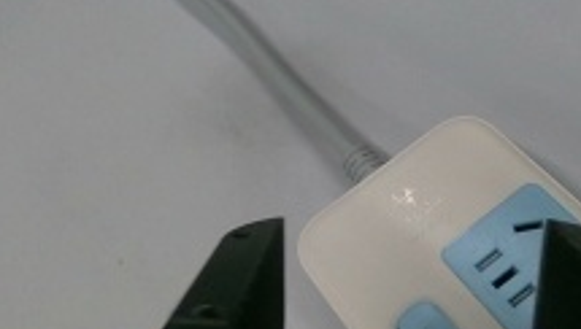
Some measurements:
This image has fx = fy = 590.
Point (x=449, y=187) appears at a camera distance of 0.162 m.
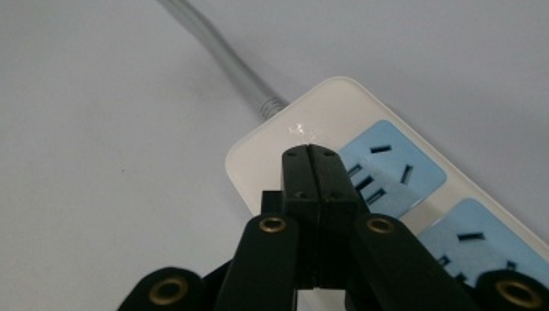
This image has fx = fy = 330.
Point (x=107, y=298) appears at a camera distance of 0.159 m.
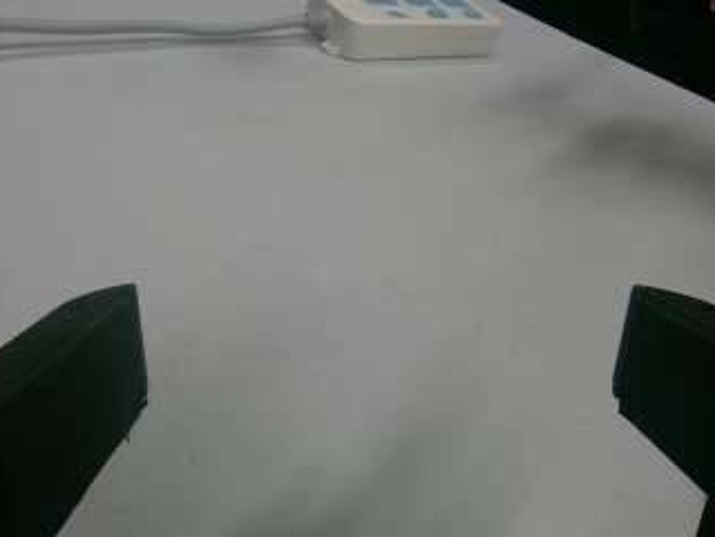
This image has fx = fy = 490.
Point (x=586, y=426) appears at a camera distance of 0.189 m.
